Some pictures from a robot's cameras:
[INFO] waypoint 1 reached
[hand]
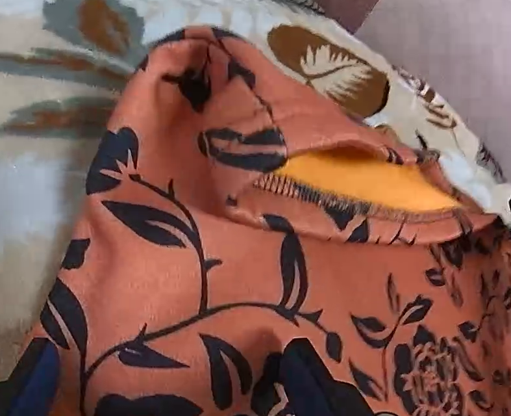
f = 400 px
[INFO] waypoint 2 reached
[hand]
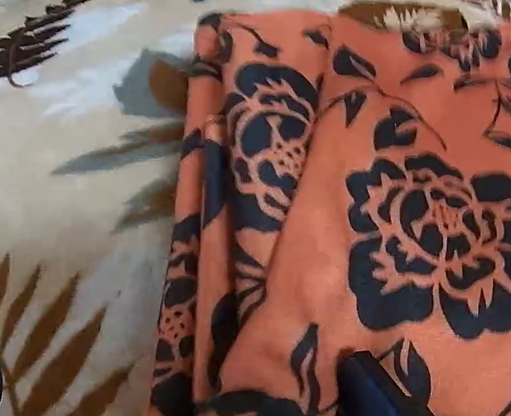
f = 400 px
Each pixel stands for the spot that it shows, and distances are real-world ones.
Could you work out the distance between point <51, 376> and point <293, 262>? 10.2 centimeters
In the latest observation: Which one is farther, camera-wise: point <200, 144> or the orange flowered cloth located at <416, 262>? point <200, 144>
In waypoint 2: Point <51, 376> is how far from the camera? 12.8 centimeters
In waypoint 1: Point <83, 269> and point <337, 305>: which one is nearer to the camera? point <83, 269>
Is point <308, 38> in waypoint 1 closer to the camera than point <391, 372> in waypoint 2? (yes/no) no
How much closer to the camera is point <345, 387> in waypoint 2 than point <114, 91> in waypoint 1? 8.2 centimeters
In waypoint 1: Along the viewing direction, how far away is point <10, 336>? 10.5 centimeters
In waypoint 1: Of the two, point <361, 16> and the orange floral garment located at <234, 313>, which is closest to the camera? the orange floral garment located at <234, 313>
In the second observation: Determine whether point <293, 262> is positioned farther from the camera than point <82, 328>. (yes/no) no
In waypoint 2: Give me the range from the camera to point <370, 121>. 13.8 centimeters
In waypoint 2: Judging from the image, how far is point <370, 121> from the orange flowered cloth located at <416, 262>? 5.4 centimeters
